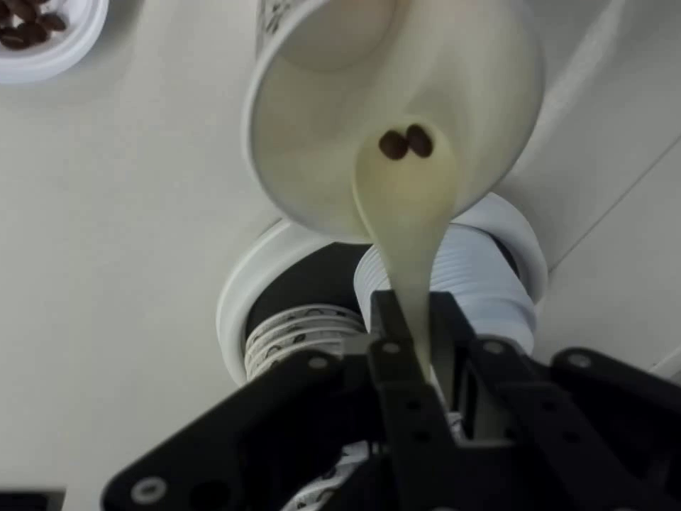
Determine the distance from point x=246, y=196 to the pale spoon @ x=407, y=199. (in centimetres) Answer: 14.7
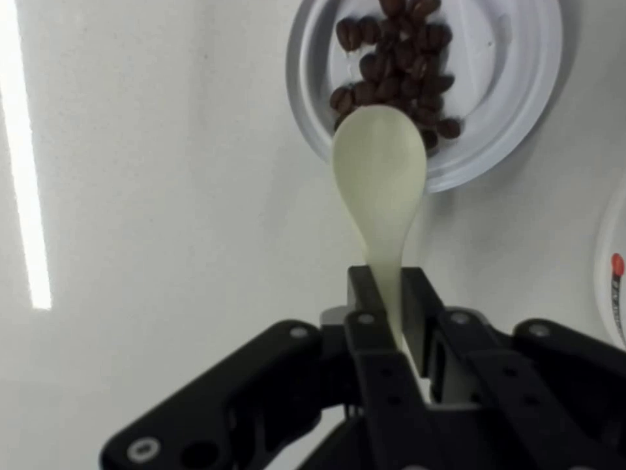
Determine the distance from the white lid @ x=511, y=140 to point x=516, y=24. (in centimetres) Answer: 4.4
